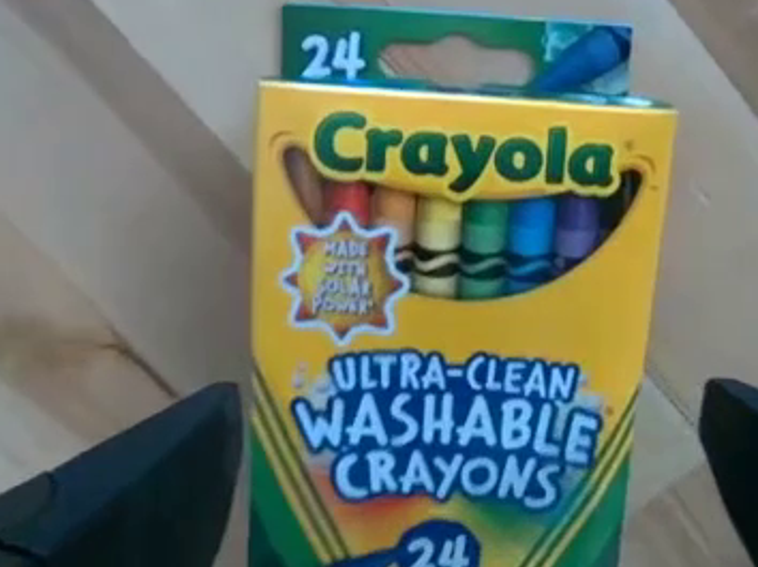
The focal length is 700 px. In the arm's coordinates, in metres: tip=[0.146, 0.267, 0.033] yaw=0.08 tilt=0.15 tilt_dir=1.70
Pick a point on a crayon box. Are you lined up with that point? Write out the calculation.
Crayon box: pixel (457, 311)
Spot straight below the gripper: (475, 384)
Error right in the picture ≈ -0.004 m
Error up in the picture ≈ 0.013 m
Picture right, in the arm's axes = (cos(yaw), sin(yaw)) = (cos(0.08), sin(0.08)) = (0.997, 0.080)
Picture up, in the arm's axes = (-sin(yaw), cos(yaw)) = (-0.080, 0.997)
Move = error right × picture right + error up × picture up = -0.004 × (0.997, 0.080) + 0.013 × (-0.080, 0.997) = (-0.005, 0.013) m
Goal = tip + move = (0.146, 0.267) + (-0.005, 0.013) = (0.141, 0.280) m
Distance to move = √((-0.005)² + 0.013²) = 0.014 m
Lined up (within 0.02 m)? 0.014 < 0.02, so yes
